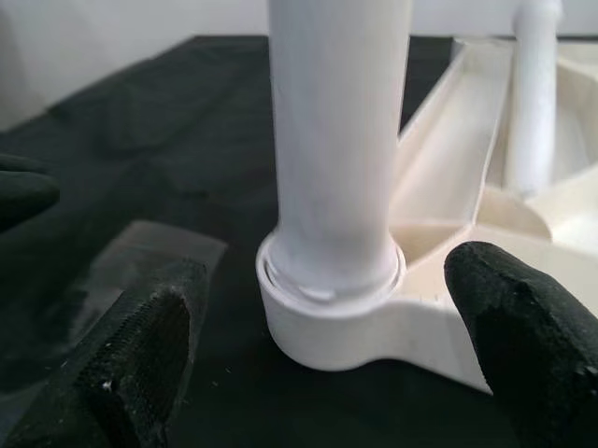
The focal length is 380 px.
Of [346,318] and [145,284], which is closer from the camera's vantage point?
[145,284]

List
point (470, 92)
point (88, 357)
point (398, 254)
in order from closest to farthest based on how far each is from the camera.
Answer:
point (88, 357)
point (398, 254)
point (470, 92)

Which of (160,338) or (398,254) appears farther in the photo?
(398,254)

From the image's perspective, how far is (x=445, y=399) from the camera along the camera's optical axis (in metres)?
0.132

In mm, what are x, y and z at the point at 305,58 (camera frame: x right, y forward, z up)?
(1, 86, 37)

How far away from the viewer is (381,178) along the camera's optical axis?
10.4 centimetres

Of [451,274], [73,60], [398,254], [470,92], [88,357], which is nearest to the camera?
[88,357]

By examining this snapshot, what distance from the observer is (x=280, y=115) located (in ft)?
0.321

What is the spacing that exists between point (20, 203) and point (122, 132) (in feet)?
0.485

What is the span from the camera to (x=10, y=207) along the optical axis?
0.596 ft

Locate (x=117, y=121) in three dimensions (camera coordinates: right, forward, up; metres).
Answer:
(-0.163, 0.334, 0.088)

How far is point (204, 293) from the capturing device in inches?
3.73

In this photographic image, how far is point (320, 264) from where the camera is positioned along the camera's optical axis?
0.118 meters

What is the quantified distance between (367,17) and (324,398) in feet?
0.389

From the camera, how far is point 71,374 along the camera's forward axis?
2.33 inches

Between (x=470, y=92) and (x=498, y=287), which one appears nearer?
(x=498, y=287)

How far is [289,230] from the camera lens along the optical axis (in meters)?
0.117

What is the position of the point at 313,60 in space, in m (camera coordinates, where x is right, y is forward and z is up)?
(0.003, 0.085, 0.037)

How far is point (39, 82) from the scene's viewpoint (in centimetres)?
83.8

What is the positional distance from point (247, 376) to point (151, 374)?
3.02 inches

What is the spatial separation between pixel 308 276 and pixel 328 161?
1.61 inches

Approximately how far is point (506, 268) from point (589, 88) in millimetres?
289
